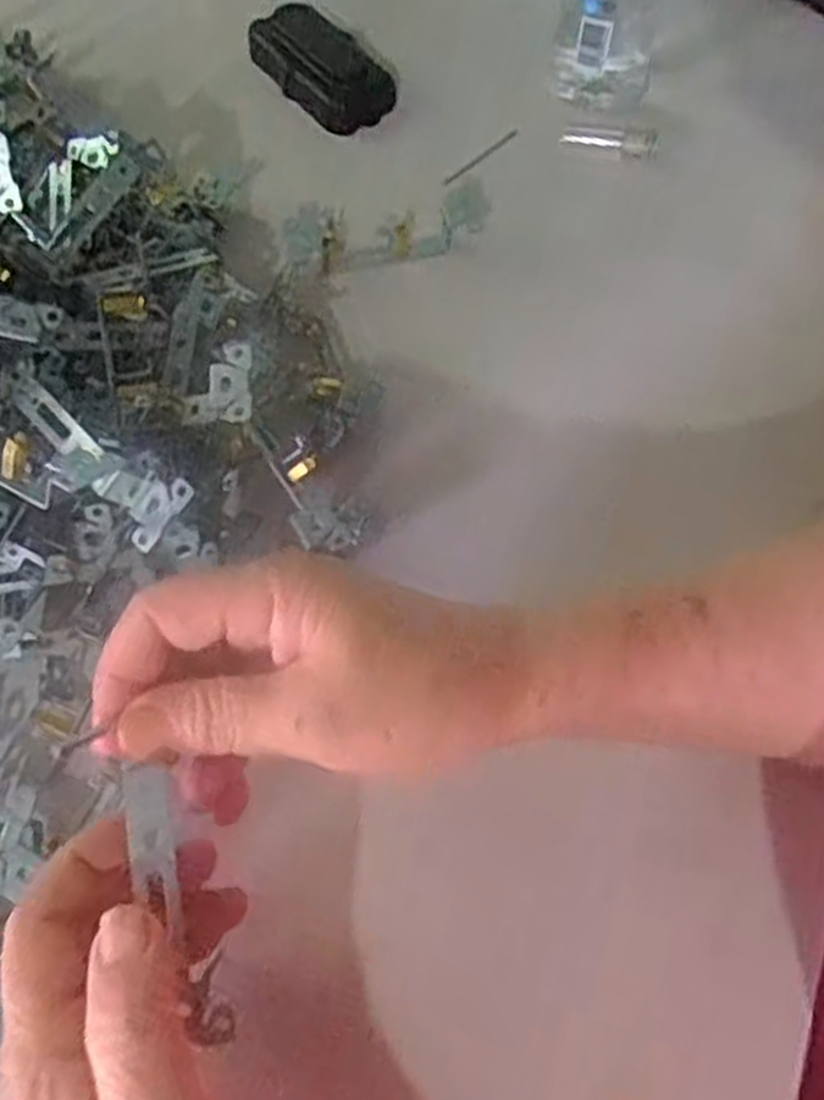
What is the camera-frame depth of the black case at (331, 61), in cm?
56.3
